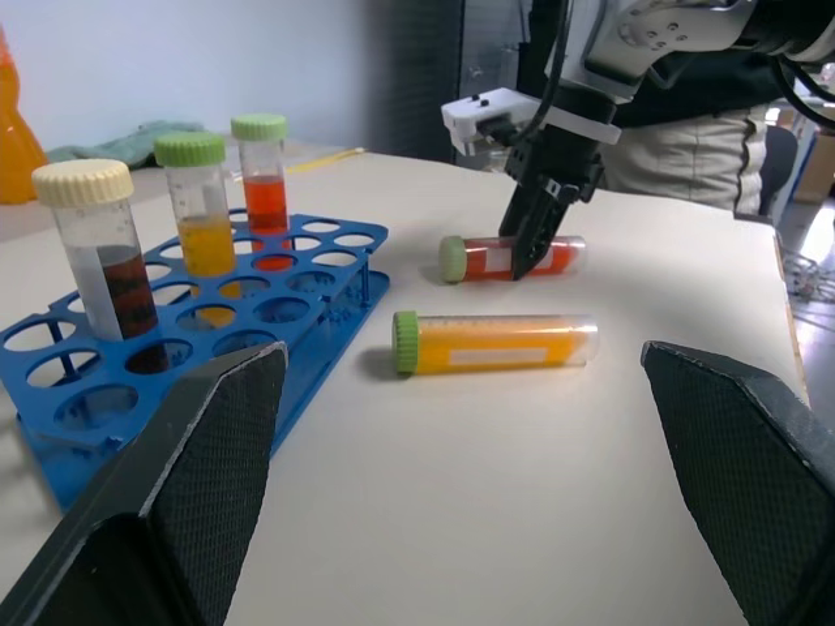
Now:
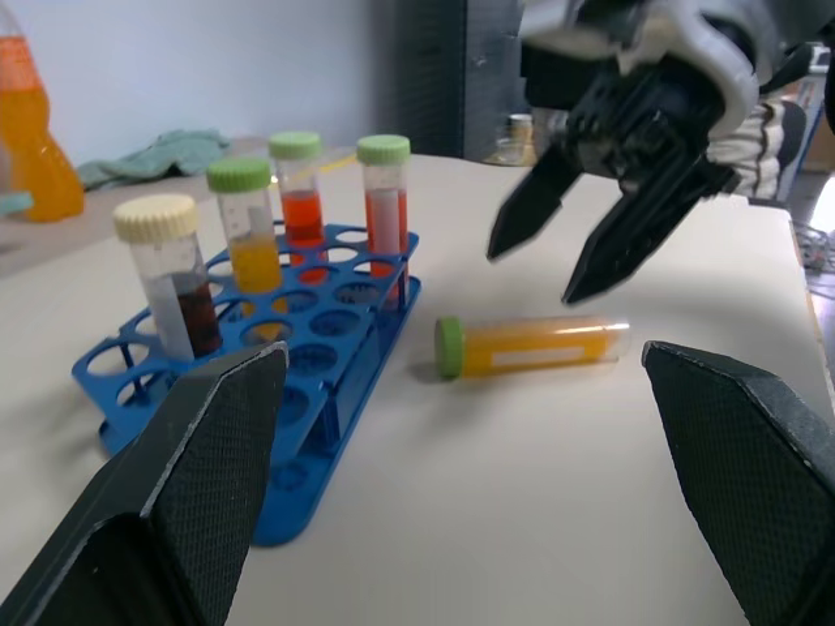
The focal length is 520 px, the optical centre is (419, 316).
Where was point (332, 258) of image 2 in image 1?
[293, 247]
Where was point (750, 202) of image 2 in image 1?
[735, 217]
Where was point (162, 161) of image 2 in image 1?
[140, 149]
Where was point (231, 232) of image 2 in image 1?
[180, 211]
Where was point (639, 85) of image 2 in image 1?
moved
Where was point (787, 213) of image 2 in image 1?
[772, 230]
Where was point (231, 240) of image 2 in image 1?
[180, 220]
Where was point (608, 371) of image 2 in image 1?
[575, 374]
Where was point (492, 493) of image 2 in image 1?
[435, 497]
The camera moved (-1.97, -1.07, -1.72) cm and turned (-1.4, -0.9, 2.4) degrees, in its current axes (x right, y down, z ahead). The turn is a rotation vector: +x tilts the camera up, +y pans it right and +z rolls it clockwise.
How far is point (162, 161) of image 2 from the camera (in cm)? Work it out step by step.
In image 1: (140, 149)
Lens distortion: small
With the camera's turn undone = (140, 149) rotated by (1.4, 0.9, -2.4) degrees = (141, 148)
Disparity in x = 141 - 162 = -21 px
Pixels from centre = 141 - 419 = -278 px
Depth = (focal length * move right - pixels from centre * move ahead) / disparity = (520 * (-1.97) - (-278) * (-1.72)) / (-21) = (-1024.4 - 478.16) / (-21) = -1502.56 / (-21) = 71.6 cm
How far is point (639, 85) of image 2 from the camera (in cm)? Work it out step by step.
In image 1: it moved, so can't triangulate
Estimated depth ~ 20.8 cm
